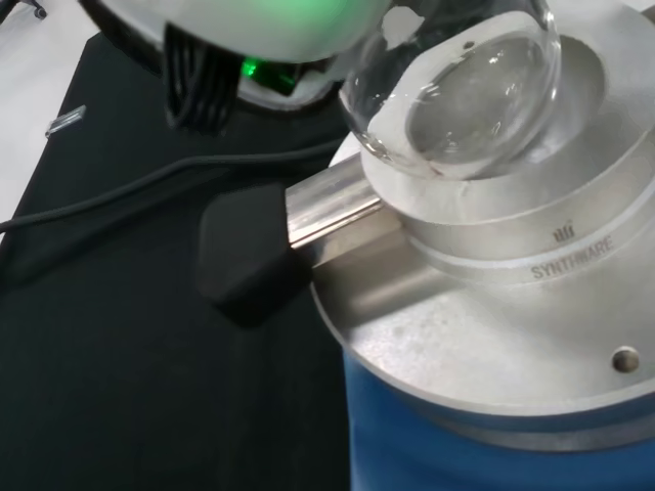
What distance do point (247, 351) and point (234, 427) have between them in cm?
4.0

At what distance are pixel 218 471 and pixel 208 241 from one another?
0.476 feet

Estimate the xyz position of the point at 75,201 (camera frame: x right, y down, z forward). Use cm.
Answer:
(-20.4, -3.6, 50.3)

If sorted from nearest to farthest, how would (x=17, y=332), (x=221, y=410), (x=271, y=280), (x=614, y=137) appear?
(x=614, y=137), (x=271, y=280), (x=221, y=410), (x=17, y=332)

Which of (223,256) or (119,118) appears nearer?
(223,256)

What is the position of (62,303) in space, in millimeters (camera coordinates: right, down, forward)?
(-179, 38, 423)

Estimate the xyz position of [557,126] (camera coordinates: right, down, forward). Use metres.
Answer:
(0.053, -0.028, 0.148)

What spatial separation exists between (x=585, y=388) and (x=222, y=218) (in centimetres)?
11.1

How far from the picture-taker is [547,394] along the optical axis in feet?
0.464

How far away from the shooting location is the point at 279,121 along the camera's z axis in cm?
43.0

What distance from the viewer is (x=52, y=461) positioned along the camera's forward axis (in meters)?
0.340

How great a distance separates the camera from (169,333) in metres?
0.356

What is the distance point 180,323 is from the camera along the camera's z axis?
35.7 centimetres

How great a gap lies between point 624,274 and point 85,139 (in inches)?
20.15

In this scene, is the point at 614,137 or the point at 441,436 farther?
the point at 441,436

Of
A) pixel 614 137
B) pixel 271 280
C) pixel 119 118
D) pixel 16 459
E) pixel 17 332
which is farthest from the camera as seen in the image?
pixel 119 118

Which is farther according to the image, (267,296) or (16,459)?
(16,459)

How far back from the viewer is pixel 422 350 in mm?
162

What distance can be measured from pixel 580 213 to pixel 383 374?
6.3cm

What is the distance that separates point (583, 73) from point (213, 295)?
11.2 centimetres

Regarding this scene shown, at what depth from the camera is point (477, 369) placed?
0.152 metres

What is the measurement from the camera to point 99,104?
0.587m

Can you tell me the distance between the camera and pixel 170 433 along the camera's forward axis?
31.4cm
